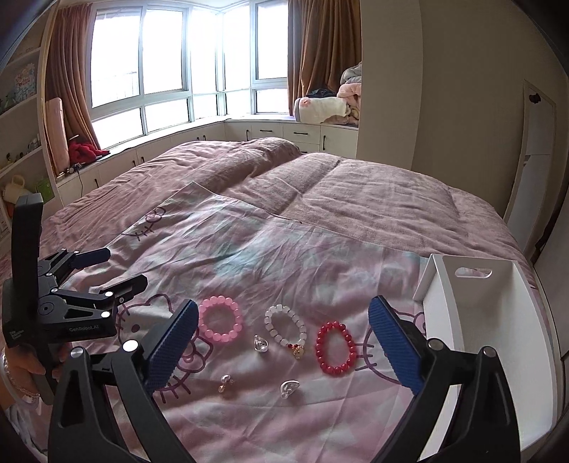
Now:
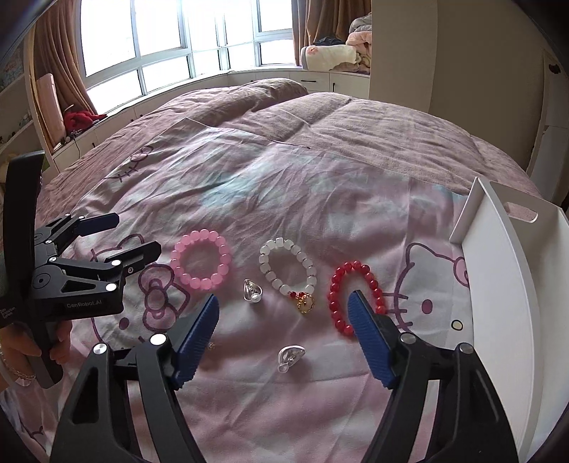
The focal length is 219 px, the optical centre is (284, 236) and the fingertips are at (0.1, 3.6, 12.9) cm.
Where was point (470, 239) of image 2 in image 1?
[429, 297]
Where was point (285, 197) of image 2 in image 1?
[283, 271]
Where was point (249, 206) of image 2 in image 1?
[255, 277]
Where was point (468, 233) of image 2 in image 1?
[428, 293]
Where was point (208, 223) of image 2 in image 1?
[223, 291]
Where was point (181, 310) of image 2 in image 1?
[206, 357]
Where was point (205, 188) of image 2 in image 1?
[217, 258]
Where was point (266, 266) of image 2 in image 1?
[270, 325]
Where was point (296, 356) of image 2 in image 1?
[293, 387]
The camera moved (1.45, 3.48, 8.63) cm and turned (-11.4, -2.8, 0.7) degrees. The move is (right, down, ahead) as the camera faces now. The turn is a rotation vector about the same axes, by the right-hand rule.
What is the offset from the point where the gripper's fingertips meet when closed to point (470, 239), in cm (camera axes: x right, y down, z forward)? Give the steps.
Match in image 1: (429, 297)
Lens distortion: too large to triangulate
Depth ≈ 19.0 cm
Right of the camera ≈ 22.2 cm
Down from the camera ≈ 0.3 cm
Offset = (right, down, depth) − fingertips = (22.2, 0.3, 19.0) − (0.1, 3.6, 12.9) = (22.1, -3.3, 6.1) cm
Is that point where the fingertips would close? no
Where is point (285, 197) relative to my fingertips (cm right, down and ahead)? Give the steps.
Match in image 1: (283, 271)
Lens distortion: small
Without the rotation = (283, 271) rotated by (11.4, 2.8, -0.7) degrees = (294, 227)
Parallax in y = 227 − 197 = 30 px
Pixels from centre = 227 − 236 = -9 px
Depth = (focal length × move down − pixels from centre × move ahead) / parallax = (219 × 3.48 − (-9) × 8.63) / 30 = (762.12 − (-77.67)) / 30 = 839.79 / 30 = 28.0 cm
Right of the camera = (x − centre x) × depth / focal length = (285 − 284) × 28.0 / 219 = 0.1 cm
Down from the camera = (y − centre y) × depth / focal length = (197 − 236) × 28.0 / 219 = -5.0 cm
Offset = (right, down, depth) − fingertips = (0.1, -5.0, 28.0) − (0.1, 3.6, 12.9) = (0.0, -8.6, 15.1) cm
Is that point where the fingertips would close? no
